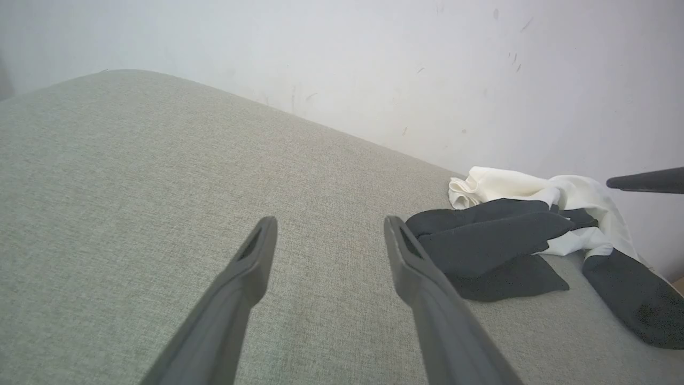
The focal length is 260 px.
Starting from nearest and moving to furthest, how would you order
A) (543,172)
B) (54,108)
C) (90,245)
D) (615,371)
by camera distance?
(90,245) < (615,371) < (54,108) < (543,172)

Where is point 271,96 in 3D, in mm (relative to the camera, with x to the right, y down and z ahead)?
(-150, -196, 580)

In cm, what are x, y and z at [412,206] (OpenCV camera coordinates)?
(8.4, 2.3, 30.6)

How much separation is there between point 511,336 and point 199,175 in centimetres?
29.9

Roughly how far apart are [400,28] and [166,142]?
1.438 ft

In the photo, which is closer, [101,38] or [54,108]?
[54,108]

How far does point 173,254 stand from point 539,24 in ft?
2.117

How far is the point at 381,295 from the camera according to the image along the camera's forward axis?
0.657 ft

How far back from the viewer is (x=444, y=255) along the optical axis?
217mm

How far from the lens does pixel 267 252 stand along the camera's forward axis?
3.39 inches

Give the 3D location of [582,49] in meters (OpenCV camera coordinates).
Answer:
(0.458, -0.256, 0.473)

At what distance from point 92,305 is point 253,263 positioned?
5.50 inches

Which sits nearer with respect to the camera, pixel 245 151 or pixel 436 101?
pixel 245 151

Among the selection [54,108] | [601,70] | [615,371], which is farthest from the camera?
[601,70]

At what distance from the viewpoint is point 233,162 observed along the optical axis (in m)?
0.270

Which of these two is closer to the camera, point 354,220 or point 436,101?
point 354,220

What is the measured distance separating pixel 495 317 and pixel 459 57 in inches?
18.48

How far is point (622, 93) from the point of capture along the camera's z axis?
0.509 metres

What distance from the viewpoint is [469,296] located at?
22.3 centimetres

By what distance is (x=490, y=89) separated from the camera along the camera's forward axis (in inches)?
20.95

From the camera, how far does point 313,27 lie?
1.629 feet

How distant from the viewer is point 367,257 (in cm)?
22.3

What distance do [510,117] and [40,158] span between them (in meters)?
0.719
